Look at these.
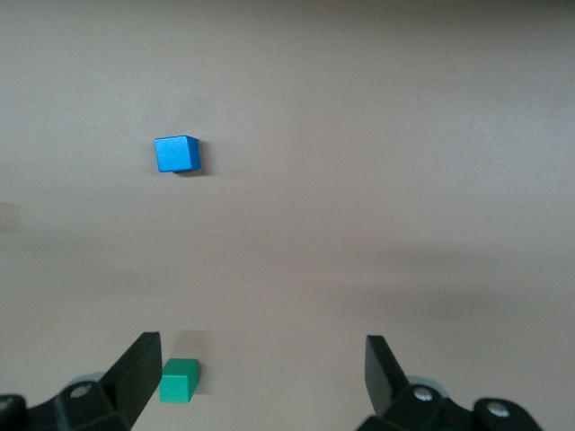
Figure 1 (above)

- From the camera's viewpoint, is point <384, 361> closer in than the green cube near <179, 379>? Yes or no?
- yes
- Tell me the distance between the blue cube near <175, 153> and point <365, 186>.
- 290mm
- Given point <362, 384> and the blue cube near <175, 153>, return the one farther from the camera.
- point <362, 384>
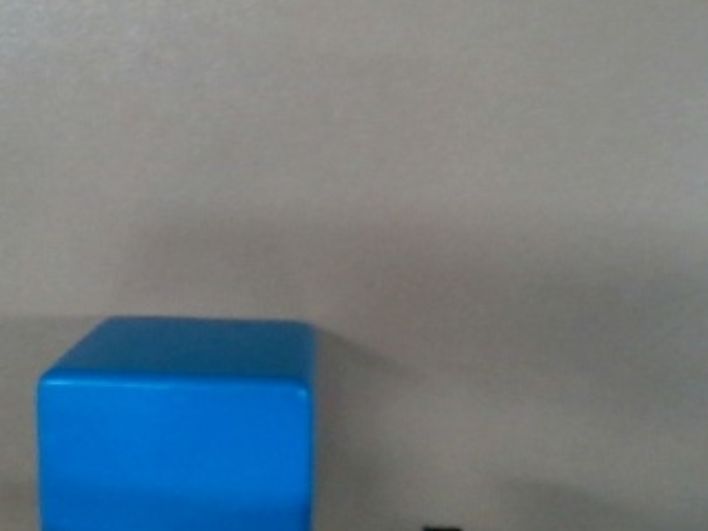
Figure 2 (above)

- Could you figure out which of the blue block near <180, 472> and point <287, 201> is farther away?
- point <287, 201>
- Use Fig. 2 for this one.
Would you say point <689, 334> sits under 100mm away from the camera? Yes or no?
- no
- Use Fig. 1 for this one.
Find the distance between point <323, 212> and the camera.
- 555mm
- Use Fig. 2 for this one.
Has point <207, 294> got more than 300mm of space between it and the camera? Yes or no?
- no
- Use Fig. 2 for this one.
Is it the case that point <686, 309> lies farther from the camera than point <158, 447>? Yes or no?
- yes
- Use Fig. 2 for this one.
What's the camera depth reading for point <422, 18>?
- 188mm
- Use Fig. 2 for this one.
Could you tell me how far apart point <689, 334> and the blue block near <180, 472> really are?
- 119mm
